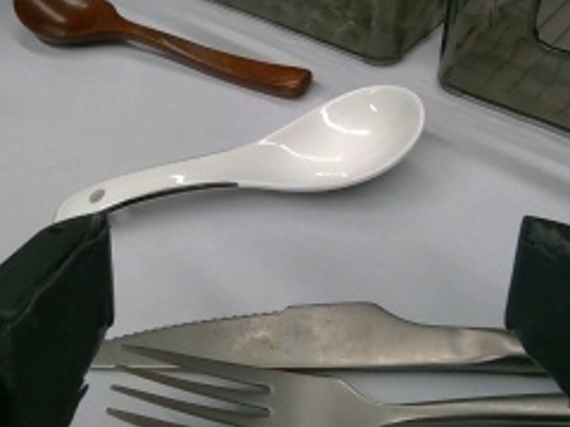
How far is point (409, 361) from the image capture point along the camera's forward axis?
13.8 cm

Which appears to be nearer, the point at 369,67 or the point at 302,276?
the point at 302,276

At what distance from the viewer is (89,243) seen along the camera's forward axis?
80 millimetres

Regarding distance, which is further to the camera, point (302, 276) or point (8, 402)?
point (302, 276)

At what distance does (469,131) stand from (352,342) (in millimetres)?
100

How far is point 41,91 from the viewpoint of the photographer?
24.3 cm

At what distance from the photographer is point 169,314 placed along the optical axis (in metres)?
0.16

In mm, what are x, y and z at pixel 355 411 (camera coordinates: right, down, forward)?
(17, 50, 131)

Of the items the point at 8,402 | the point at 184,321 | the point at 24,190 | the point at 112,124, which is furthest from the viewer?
the point at 112,124

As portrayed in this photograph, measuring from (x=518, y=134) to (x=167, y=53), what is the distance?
6.26 inches

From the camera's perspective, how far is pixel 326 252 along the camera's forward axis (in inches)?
6.52

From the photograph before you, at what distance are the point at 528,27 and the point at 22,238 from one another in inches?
7.48

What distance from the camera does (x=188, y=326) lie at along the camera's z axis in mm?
151

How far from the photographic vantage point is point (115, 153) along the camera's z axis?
8.13 inches

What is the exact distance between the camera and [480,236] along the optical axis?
0.543ft

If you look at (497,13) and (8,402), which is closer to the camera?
(8,402)

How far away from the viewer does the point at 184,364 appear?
143 mm

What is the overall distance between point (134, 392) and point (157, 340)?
16mm

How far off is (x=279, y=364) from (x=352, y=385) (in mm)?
20

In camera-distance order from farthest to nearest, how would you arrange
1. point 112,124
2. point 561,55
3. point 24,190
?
1. point 112,124
2. point 24,190
3. point 561,55

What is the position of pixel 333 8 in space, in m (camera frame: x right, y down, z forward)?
(0.021, -0.090, 0.225)

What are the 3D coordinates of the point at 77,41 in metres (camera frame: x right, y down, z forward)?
(-0.109, -0.090, 0.263)

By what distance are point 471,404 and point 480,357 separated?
14mm
